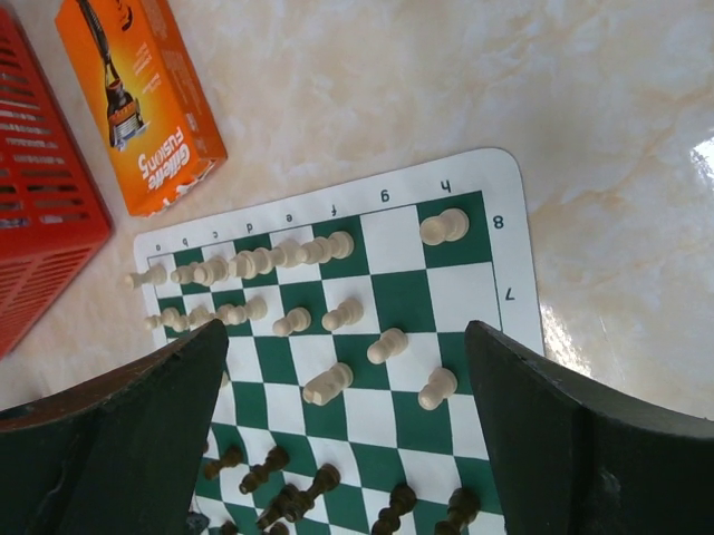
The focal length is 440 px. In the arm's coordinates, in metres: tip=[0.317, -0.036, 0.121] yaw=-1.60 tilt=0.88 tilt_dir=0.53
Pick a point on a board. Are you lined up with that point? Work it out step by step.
Board: pixel (425, 290)
Going straight down, the gripper lands at: (454, 281)
Error right in the image ≈ -0.017 m
Error up in the image ≈ -0.006 m
Image right, in the arm's axes = (cos(yaw), sin(yaw)) = (cos(-1.60), sin(-1.60)) = (-0.029, -1.000)
Image up, in the arm's axes = (-sin(yaw), cos(yaw)) = (1.000, -0.029)
Move = error right × image right + error up × image up = -0.017 × (-0.029, -1.000) + (-0.006) × (1.000, -0.029) = (-0.006, 0.017) m
Goal = tip + move = (0.317, -0.036) + (-0.006, 0.017) = (0.311, -0.019) m
Length of the move = √((-0.006)² + 0.017²) = 0.018 m
Lined up (within 0.02 m)? 0.018 < 0.02, so yes
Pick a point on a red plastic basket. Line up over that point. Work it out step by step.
Red plastic basket: pixel (56, 225)
Going straight down, the gripper lands at: (454, 281)
Error right in the image ≈ -0.318 m
Error up in the image ≈ 0.021 m
Image right, in the arm's axes = (cos(yaw), sin(yaw)) = (cos(-1.60), sin(-1.60)) = (-0.029, -1.000)
Image up, in the arm's axes = (-sin(yaw), cos(yaw)) = (1.000, -0.029)
Move = error right × image right + error up × image up = -0.318 × (-0.029, -1.000) + 0.021 × (1.000, -0.029) = (0.030, 0.317) m
Goal = tip + move = (0.317, -0.036) + (0.030, 0.317) = (0.347, 0.281) m
Length of the move = √(0.030² + 0.317²) = 0.318 m
Lined up to begin with (within 0.02 m)? 0.318 ≥ 0.02, so no
